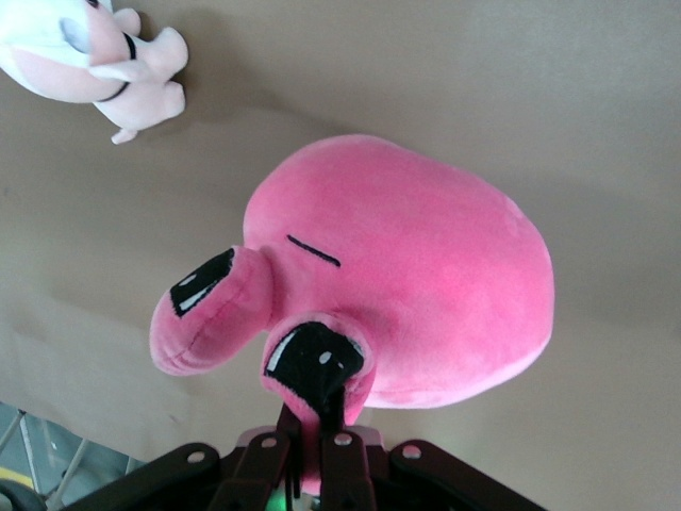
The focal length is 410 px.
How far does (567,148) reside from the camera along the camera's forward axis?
16.11 inches

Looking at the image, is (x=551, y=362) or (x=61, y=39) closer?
(x=61, y=39)

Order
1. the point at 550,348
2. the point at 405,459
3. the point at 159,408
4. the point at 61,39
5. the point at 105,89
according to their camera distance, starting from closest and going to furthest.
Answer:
the point at 405,459 < the point at 61,39 < the point at 105,89 < the point at 550,348 < the point at 159,408

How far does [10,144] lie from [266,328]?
0.614 metres

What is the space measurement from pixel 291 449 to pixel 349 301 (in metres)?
0.064

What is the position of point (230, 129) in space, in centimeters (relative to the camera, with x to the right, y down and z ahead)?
(-13.4, -15.2, 48.7)

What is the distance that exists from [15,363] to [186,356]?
87.2 cm

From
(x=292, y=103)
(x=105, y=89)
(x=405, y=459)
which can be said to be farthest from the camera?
(x=292, y=103)

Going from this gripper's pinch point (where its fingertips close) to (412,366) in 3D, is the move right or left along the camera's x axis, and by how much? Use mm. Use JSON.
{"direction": "right", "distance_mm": 39}

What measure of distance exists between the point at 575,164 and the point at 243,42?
37.0 centimetres

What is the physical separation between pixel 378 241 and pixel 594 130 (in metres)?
0.339

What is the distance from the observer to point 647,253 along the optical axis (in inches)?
17.04

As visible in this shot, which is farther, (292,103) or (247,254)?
(292,103)

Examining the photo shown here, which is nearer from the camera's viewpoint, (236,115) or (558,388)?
(236,115)

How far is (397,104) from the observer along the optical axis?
0.430 meters

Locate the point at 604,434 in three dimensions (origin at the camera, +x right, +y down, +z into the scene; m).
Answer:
(0.346, 0.235, 0.538)

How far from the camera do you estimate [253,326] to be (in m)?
0.172

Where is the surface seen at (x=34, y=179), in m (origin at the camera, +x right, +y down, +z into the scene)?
(-0.446, -0.113, 0.589)

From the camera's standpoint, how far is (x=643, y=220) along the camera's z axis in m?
0.420

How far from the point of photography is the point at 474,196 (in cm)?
19.8

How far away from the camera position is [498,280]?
0.182 m

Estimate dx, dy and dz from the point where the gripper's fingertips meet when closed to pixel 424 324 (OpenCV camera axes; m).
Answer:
(0.044, -0.032, 0.005)

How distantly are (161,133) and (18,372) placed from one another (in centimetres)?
62.5

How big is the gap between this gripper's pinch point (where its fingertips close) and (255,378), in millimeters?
519

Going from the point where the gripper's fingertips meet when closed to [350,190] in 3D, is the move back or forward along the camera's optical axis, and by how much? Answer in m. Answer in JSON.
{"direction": "forward", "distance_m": 0.026}

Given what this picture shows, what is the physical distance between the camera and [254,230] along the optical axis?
0.193m

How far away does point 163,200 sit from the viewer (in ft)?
1.811
